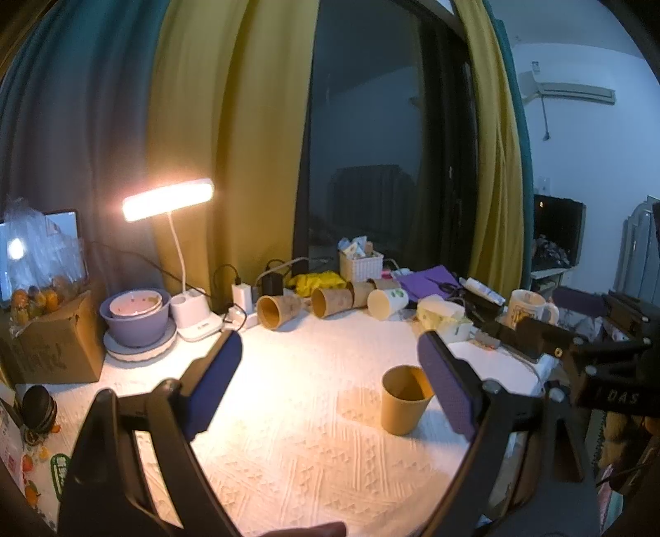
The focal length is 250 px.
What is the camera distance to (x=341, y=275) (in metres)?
0.731

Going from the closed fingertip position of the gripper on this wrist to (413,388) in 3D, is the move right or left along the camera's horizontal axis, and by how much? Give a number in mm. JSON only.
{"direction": "right", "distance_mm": 114}

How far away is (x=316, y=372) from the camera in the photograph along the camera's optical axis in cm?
40.1

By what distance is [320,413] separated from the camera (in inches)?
12.32

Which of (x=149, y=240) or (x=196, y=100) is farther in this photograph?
(x=149, y=240)

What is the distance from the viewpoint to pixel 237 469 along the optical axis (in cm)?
20.7

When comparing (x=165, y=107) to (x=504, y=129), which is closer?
(x=165, y=107)

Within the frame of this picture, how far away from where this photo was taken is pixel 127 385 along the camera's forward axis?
0.941 feet

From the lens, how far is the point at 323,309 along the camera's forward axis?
593 mm

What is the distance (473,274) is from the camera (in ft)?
3.659

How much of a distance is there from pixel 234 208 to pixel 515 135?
4.328 ft

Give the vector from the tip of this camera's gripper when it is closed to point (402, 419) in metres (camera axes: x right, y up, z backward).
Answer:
(0.088, -0.148, -0.124)

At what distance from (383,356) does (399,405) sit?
0.653ft

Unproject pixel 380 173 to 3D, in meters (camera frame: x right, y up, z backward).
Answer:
(0.200, 0.363, -0.918)

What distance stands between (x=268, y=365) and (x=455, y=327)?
1.205 ft

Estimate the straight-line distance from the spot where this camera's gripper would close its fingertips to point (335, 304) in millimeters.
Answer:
448

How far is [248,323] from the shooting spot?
0.528m

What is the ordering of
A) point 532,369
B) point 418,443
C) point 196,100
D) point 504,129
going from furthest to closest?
point 504,129, point 196,100, point 532,369, point 418,443

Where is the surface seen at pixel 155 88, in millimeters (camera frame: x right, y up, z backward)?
(-337, 347, -306)

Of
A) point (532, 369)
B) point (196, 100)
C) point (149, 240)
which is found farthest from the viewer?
point (149, 240)

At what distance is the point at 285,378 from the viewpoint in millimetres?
381

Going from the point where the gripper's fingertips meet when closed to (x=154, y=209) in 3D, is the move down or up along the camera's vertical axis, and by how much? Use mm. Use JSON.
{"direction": "up", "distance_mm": 124}

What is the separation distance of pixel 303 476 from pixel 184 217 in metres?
0.489

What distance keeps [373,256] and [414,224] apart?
576 millimetres

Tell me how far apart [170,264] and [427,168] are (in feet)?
3.934

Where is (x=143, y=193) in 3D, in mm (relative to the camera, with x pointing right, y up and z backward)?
(-270, 107, -283)

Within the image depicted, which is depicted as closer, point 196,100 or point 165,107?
point 165,107
